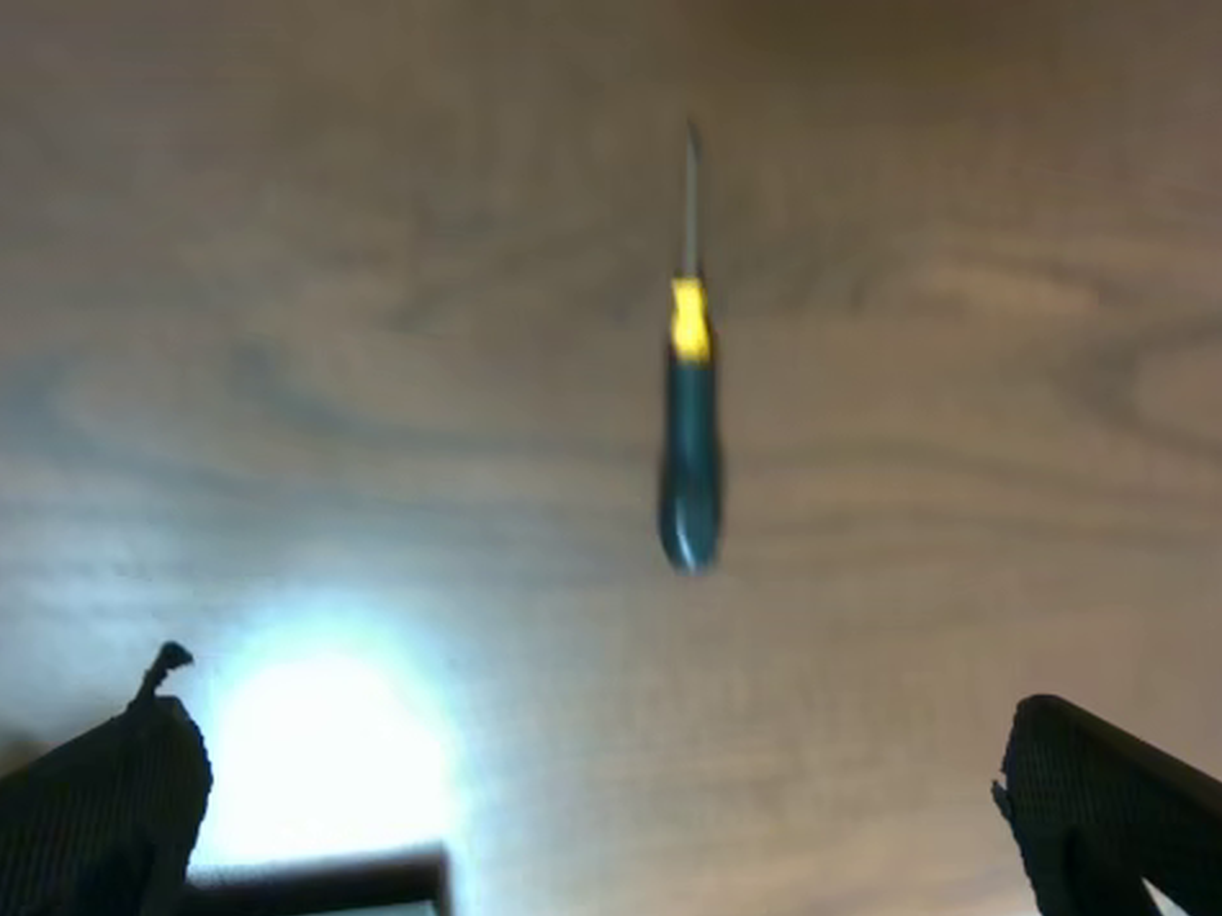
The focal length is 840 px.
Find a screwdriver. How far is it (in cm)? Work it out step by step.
Location: (693, 464)
Endpoints: (690, 124), (690, 572)
Span in the image = 572 - 124 = 448 px
Real span ≈ 15.3 cm
Depth = focal length × real span / span in the image = 840 × 15.3 / 448 = 28.7 cm
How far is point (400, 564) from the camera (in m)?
0.297
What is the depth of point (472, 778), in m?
0.316
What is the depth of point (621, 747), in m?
0.322
